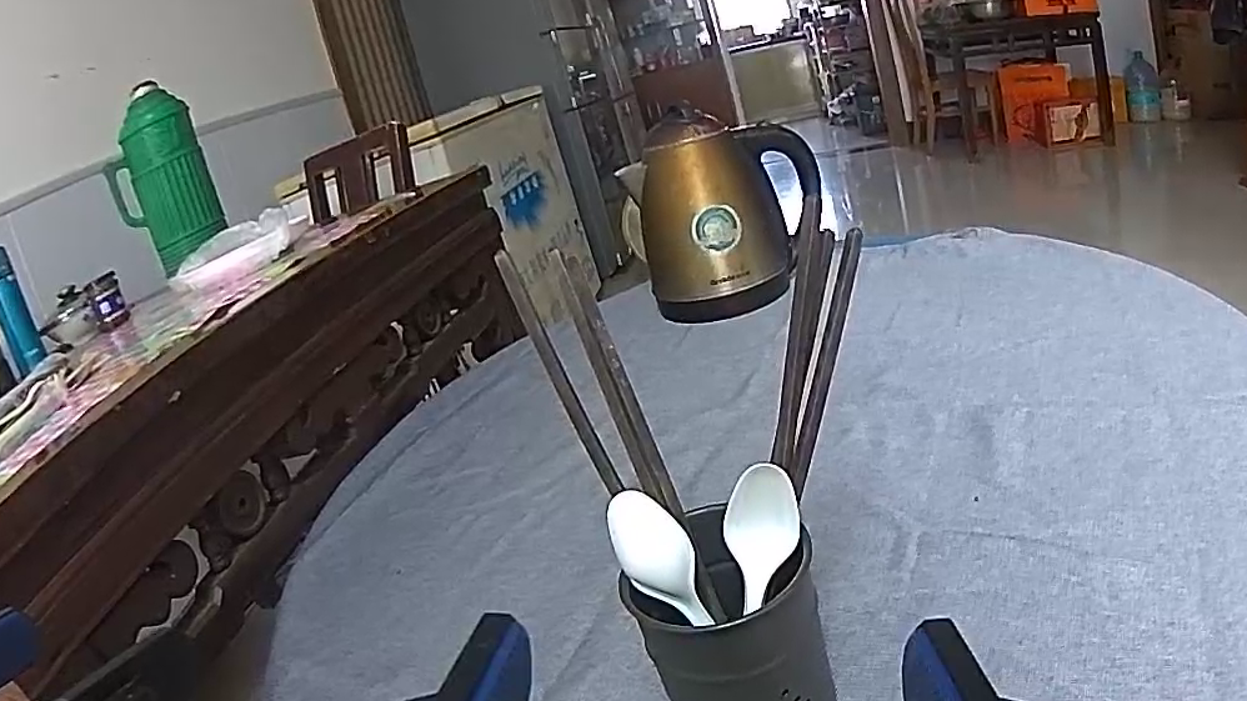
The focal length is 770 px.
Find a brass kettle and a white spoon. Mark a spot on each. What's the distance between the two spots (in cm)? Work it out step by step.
Brass kettle: pixel (712, 230), depth ~ 78.9 cm
White spoon: pixel (657, 557), depth ~ 31.1 cm
Difference in the image plane ~ 26.0 cm
Depth difference = 78.9 - 31.1 = 47.8 cm
Total distance = sqrt(difference in the image plane**2 + depth difference**2) = sqrt(26.0**2 + 47.8**2) = 54.4 cm
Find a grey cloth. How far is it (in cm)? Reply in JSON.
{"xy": [1067, 455], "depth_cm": 47.2}
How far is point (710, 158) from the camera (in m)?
0.777
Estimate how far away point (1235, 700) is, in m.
0.275
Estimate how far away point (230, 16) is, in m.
1.748
